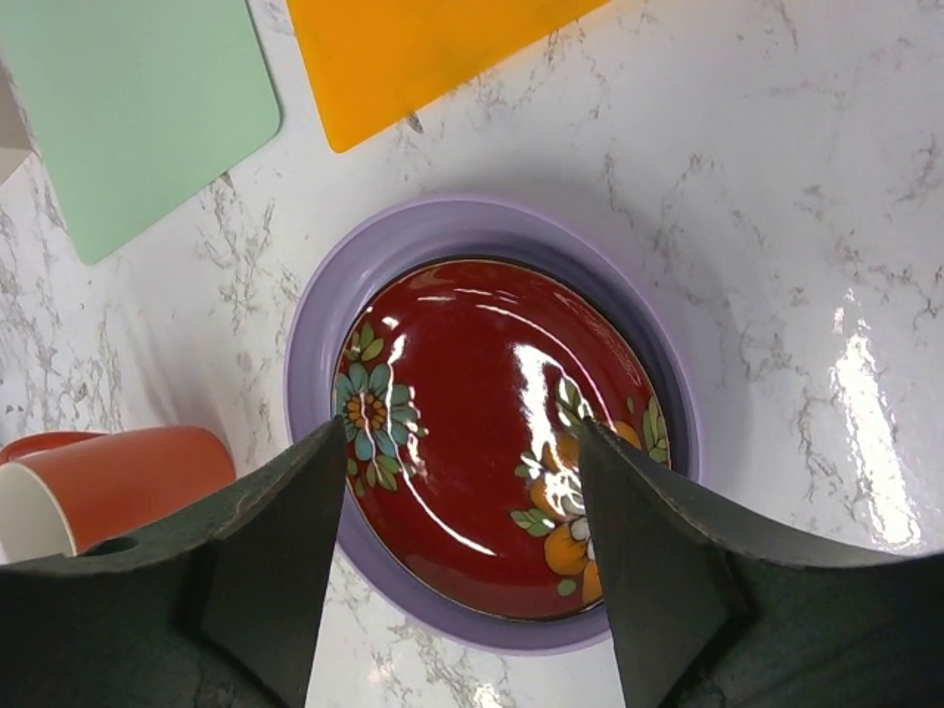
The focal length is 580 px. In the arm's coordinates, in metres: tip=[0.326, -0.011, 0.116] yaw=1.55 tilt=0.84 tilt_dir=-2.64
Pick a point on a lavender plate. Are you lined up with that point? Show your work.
Lavender plate: pixel (428, 229)
Where the gripper would land if it went straight down: (573, 376)
Offset right in the picture ≈ -0.062 m
Offset up in the picture ≈ 0.058 m
Picture right, in the arm's axes = (cos(yaw), sin(yaw)) = (cos(1.55), sin(1.55)) = (0.021, 1.000)
Picture up, in the arm's axes = (-sin(yaw), cos(yaw)) = (-1.000, 0.021)
Move = offset right × picture right + offset up × picture up = -0.062 × (0.021, 1.000) + 0.058 × (-1.000, 0.021) = (-0.059, -0.061) m
New position = tip + move = (0.326, -0.011) + (-0.059, -0.061) = (0.267, -0.072) m
Distance to move = √((-0.059)² + (-0.061)²) = 0.085 m
Lined up (within 0.02 m)? 0.085 ≥ 0.02, so no
